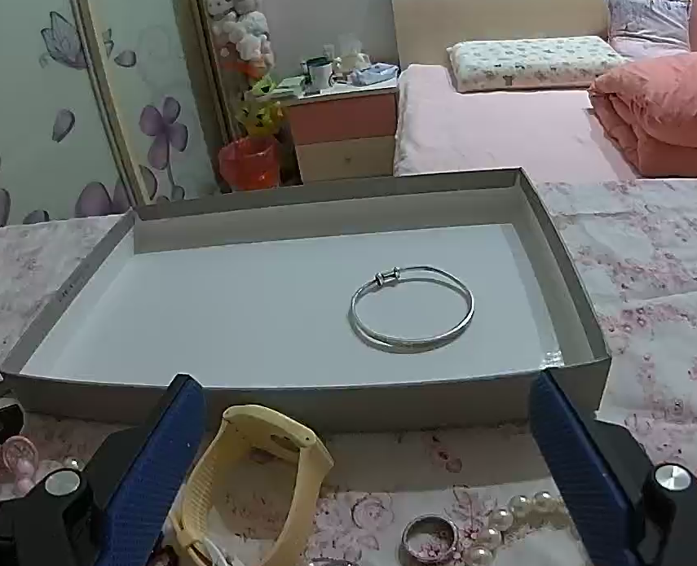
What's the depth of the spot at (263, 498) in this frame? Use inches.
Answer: 8.1
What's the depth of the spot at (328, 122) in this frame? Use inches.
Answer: 75.8
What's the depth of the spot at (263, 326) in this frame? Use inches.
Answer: 11.9
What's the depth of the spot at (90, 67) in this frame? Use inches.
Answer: 53.3
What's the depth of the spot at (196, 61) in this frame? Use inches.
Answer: 79.9
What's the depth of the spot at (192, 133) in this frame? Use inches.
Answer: 79.7
